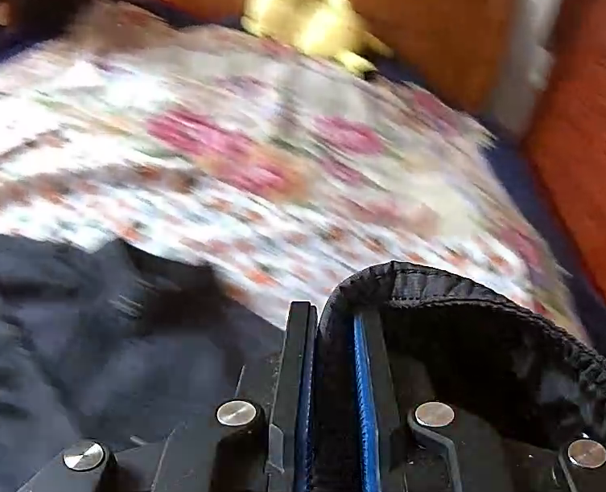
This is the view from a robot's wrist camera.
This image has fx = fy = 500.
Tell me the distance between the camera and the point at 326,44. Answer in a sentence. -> The camera is separated from the point at 326,44 by 1.47 metres.
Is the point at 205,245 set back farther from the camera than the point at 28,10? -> no
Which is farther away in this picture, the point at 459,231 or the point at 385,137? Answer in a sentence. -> When the point at 459,231 and the point at 385,137 are compared by camera distance, the farther is the point at 385,137.
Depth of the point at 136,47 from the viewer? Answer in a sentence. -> The distance between the lens and the point at 136,47 is 1.35 metres.
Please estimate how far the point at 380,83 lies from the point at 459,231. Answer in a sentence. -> In the real scene, the point at 380,83 and the point at 459,231 are separated by 0.78 metres, point to point.
